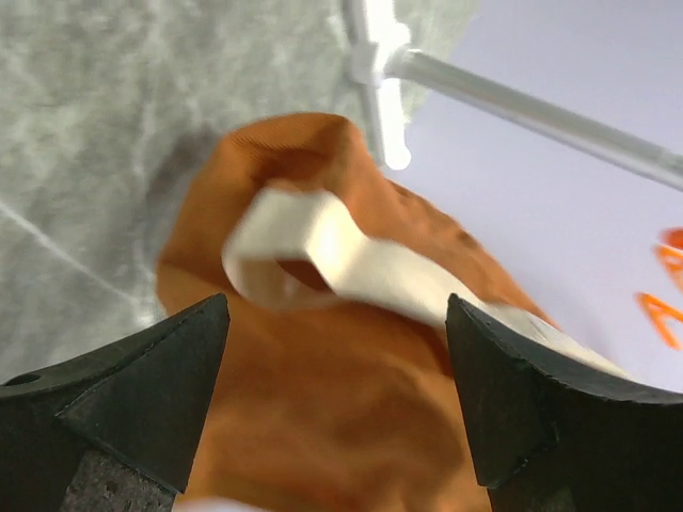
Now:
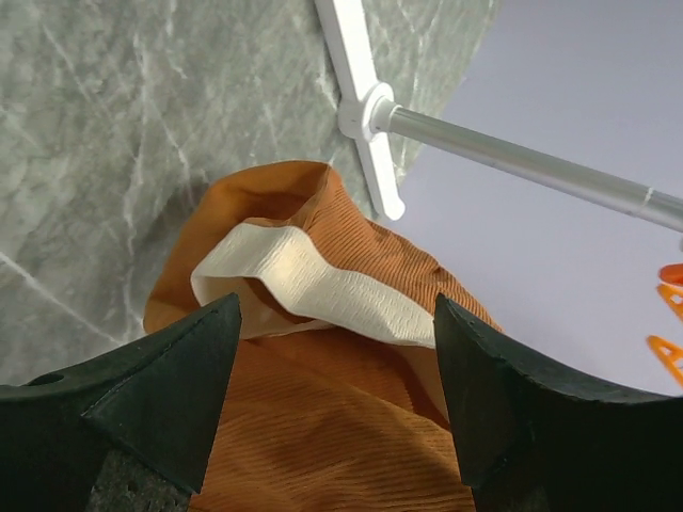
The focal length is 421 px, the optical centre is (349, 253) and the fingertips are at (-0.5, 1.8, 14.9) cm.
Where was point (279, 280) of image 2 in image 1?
[321, 251]
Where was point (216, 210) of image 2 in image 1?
[228, 167]
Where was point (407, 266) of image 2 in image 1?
[435, 232]
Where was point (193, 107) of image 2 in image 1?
[205, 48]
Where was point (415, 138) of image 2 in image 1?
[429, 85]
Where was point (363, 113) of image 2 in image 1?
[375, 57]
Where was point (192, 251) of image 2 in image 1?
[206, 213]
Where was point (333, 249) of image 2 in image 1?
[367, 216]
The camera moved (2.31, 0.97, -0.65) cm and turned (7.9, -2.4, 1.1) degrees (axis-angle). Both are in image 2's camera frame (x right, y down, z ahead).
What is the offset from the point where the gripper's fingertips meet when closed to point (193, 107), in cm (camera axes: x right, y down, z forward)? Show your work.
Match in image 1: (205, 48)
Lens distortion: small
With the camera's turn undone = (205, 48) rotated by (-7.9, 2.4, -1.1) degrees = (228, 120)
Parallax in x = 228 − 193 = 35 px
Pixels from centre = 228 − 349 = -121 px
Depth = (focal length × move right − pixels from centre × move ahead) / parallax = (421 × 2.31 − (-121) × (-0.65)) / 35 = (972.51 − 78.65) / 35 = 893.86 / 35 = 25.5 cm
Right of the camera ≈ -9.6 cm
Down from the camera ≈ -9.0 cm
Offset = (right, down, depth) − fingertips = (-9.6, -9.0, 25.5) − (-0.5, 1.8, 14.9) = (-9.1, -10.8, 10.6) cm
Is that point where the fingertips would close? no
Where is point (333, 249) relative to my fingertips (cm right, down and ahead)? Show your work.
Match in image 1: (367, 216)
Lens distortion: small
With the camera's turn undone = (367, 216) rotated by (-7.9, 2.4, -1.1) degrees = (385, 274)
Parallax in x = 385 − 333 = 52 px
Pixels from centre = 385 − 349 = 36 px
Depth = (focal length × move right − pixels from centre × move ahead) / parallax = (421 × 2.31 − 36 × (-0.65)) / 52 = (972.51 − (-23.4)) / 52 = 995.91 / 52 = 19.2 cm
Right of the camera = (x − centre x) × depth / focal length = (333 − 349) × 19.2 / 421 = -0.7 cm
Down from the camera = (y − centre y) × depth / focal length = (249 − 253) × 19.2 / 421 = -0.2 cm
Offset = (right, down, depth) − fingertips = (-0.7, -0.2, 19.2) − (-0.5, 1.8, 14.9) = (-0.2, -2.0, 4.3) cm
Is that point where the fingertips would close? no
